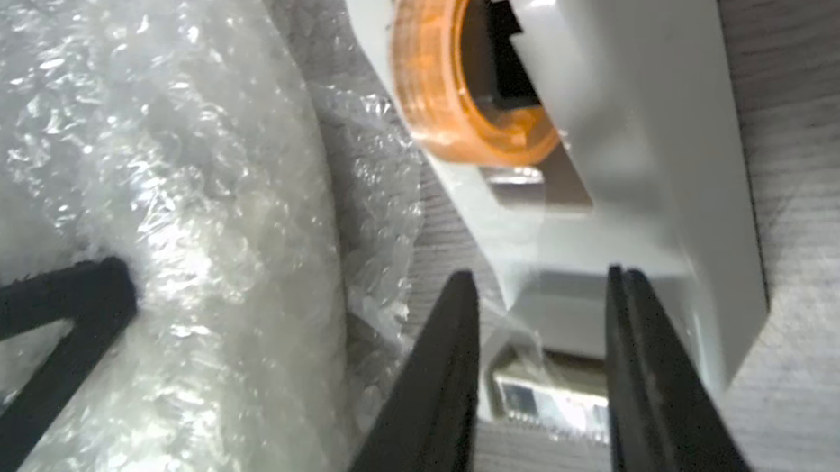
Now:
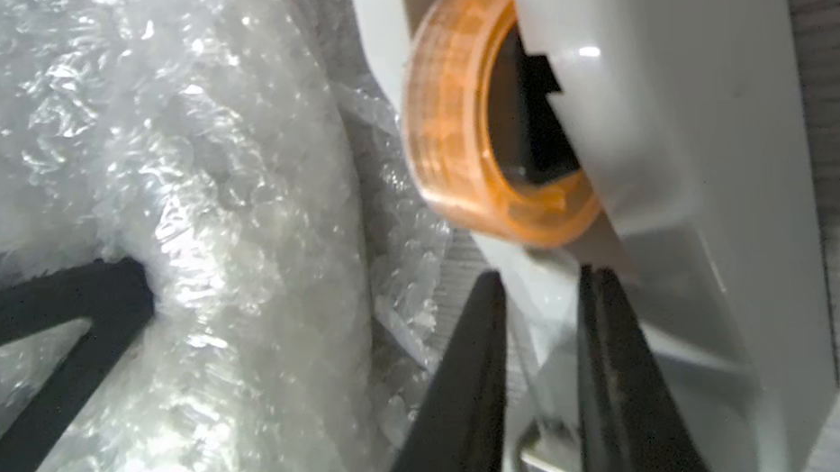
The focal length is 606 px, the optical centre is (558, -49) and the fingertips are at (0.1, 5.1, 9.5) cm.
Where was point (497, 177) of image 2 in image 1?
[471, 107]
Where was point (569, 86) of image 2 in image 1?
[529, 28]
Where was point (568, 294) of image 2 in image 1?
[535, 230]
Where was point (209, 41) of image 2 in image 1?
[197, 38]
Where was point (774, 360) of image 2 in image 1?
[709, 272]
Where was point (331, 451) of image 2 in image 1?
[311, 436]
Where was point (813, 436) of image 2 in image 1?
[746, 349]
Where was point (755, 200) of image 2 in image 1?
[688, 132]
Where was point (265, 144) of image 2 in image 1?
[247, 137]
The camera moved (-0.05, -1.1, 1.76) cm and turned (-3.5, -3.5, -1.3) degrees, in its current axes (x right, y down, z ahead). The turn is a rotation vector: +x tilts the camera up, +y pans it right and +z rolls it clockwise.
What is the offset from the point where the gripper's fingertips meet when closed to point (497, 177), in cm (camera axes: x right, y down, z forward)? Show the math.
Same point in image 1: (471, 107)
Lens distortion: small
Corrected for the turn = (471, 107) rotated by (3.5, 3.5, 1.3) degrees = (506, 66)
Shift in y = 66 − 177 = -111 px
Pixels from centre = 66 − (-49) = 115 px
Depth = (focal length × move down − pixels from centre × move ahead) ÷ shift = (606 × (-1.1) − 115 × 1.76) ÷ (-111) = (-666.6 − 202.4) ÷ (-111) = -869 ÷ (-111) = 7.8 cm
Right of the camera ≈ -0.8 cm
Down from the camera ≈ 2.7 cm
Offset = (right, down, depth) − fingertips = (-0.8, 2.7, 7.8) − (0.1, 5.1, 9.5) = (-0.9, -2.4, -1.7) cm
Would the fingertips close on that exact spot? no
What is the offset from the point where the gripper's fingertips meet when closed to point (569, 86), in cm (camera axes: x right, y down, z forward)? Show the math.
Same point in image 1: (529, 28)
Lens distortion: small
Corrected for the turn = (529, 28) rotated by (3.5, 3.5, 1.3) degrees = (565, -10)
Shift in y = -10 − 86 = -96 px
Pixels from centre = -10 − (-49) = 39 px
Depth = (focal length × move down − pixels from centre × move ahead) ÷ shift = (606 × (-1.1) − 39 × 1.76) ÷ (-96) = (-666.6 − 68.64) ÷ (-96) = -735.24 ÷ (-96) = 7.7 cm
Right of the camera = (x − centre x) × depth ÷ focal length = (569 − 558) × 7.7 ÷ 606 = 0.1 cm
Down from the camera = (y − centre y) × depth ÷ focal length = (86 − (-49)) × 7.7 ÷ 606 = 1.7 cm
Offset = (right, down, depth) − fingertips = (0.1, 1.7, 7.7) − (0.1, 5.1, 9.5) = (0.0, -3.4, -1.8) cm
Would the fingertips close on that exact spot? no
